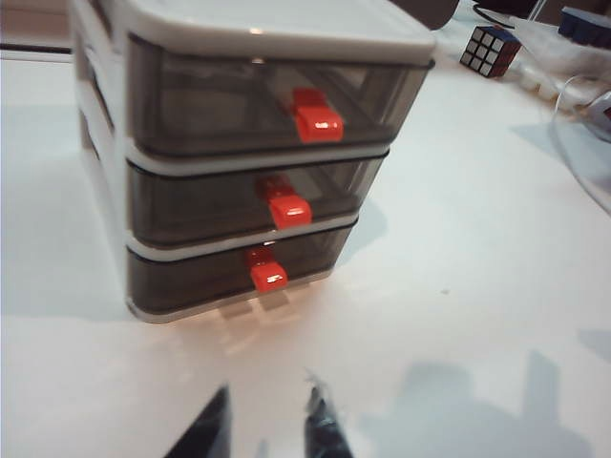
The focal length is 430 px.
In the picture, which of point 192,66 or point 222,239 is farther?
point 222,239

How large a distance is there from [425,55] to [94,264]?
0.704ft

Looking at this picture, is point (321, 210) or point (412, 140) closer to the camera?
point (321, 210)

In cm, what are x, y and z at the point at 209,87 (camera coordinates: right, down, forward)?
(-3.8, -5.3, 16.1)

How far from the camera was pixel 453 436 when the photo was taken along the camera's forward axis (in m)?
0.236

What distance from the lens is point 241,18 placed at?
158mm

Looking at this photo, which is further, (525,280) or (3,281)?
(525,280)

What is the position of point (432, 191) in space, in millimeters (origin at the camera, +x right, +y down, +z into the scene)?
(117, -38, 424)

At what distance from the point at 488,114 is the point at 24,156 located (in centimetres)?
56.5

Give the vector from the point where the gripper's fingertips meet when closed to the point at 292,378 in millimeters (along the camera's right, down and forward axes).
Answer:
(-2, 43, 141)

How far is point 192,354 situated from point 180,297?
3.1 cm

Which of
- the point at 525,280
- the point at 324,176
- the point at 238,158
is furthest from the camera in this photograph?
the point at 525,280

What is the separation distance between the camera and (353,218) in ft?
0.882

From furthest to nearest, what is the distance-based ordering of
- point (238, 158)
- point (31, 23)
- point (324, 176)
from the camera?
point (31, 23) → point (324, 176) → point (238, 158)

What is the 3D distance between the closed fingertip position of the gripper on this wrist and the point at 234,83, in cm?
11.8

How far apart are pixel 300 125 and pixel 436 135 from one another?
37.8cm

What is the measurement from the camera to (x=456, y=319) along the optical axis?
0.303 m

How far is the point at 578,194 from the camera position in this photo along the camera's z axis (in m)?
0.510

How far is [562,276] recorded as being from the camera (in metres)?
0.376

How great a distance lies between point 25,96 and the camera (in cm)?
35.9

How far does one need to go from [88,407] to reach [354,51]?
19.7cm

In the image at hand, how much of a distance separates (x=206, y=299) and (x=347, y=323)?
0.089 m

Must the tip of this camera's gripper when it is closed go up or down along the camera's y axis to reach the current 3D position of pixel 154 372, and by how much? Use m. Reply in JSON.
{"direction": "down", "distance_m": 0.033}

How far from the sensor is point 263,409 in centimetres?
21.9

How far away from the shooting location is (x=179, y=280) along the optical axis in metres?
0.226

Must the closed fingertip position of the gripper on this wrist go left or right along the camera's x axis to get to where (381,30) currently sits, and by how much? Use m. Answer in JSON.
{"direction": "right", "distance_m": 0.039}

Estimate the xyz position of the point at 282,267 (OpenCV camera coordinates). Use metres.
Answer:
(-0.019, 0.023, 0.267)
